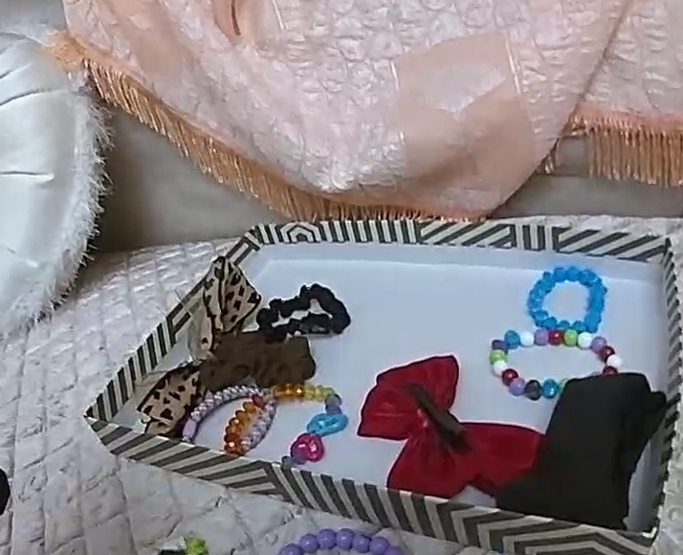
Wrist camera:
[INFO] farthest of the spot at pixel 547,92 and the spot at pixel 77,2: the spot at pixel 77,2
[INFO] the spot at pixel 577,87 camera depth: 393 mm
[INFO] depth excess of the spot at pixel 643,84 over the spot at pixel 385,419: 75 mm
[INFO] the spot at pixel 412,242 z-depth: 440 mm
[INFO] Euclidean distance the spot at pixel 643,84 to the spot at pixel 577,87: 52 mm
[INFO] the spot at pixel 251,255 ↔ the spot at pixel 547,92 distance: 272 mm
